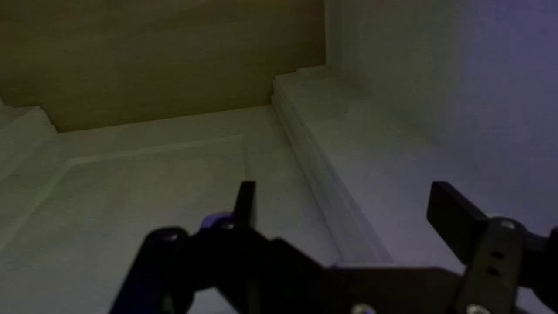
<question>dist the floor at x=152, y=65 to the surface at x=307, y=35?</question>
<answer>55.0 centimeters</answer>
<question>Please determine how far apart the surface at x=73, y=273 and the surface at x=225, y=99 are.</question>
<answer>78.3 centimeters</answer>
<question>Which is nearer to us in this shot, the surface at x=314, y=228 or the floor at x=152, y=65?</question>
<answer>the surface at x=314, y=228</answer>
<question>Depth check: which is nearer the camera, the surface at x=202, y=72 or the surface at x=73, y=273?</question>
<answer>the surface at x=73, y=273</answer>
<question>how much behind the surface at x=18, y=187 is the surface at x=225, y=99</question>
<answer>38.2 centimeters</answer>
<question>What's the camera's distance to the surface at x=96, y=123?</question>
<answer>116.0 centimeters</answer>
